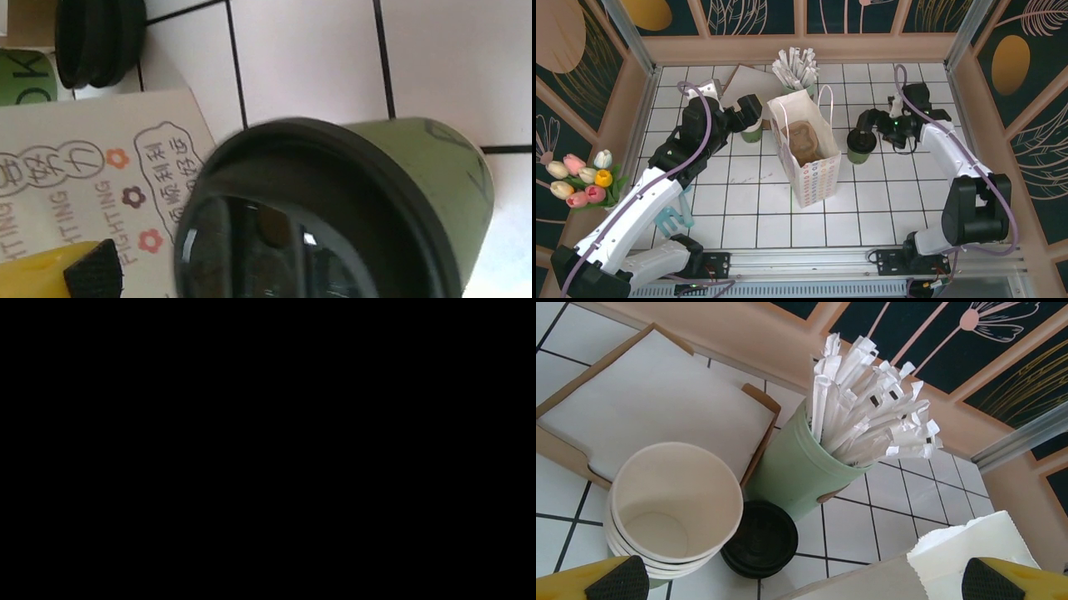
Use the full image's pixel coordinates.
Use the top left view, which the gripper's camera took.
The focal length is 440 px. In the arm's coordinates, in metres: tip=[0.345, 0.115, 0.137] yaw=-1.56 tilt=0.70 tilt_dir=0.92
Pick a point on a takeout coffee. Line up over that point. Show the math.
Takeout coffee: at (412, 185)
Going straight down, the gripper lands at: (346, 253)
Offset right in the picture ≈ 0.007 m
Offset up in the picture ≈ 0.012 m
Picture right, in the arm's axes = (cos(yaw), sin(yaw)) = (cos(-1.56), sin(-1.56)) = (0.011, -1.000)
Picture up, in the arm's axes = (-sin(yaw), cos(yaw)) = (1.000, 0.011)
Move = offset right * picture right + offset up * picture up = 0.007 * (0.011, -1.000) + 0.012 * (1.000, 0.011) = (0.012, -0.007) m
New position = tip + move = (0.345, 0.115) + (0.012, -0.007) = (0.357, 0.108) m
Distance to move = sqrt(0.012^2 + (-0.007)^2) = 0.014 m
Lined up before moving (within 0.02 m)? 0.014 < 0.02, so yes
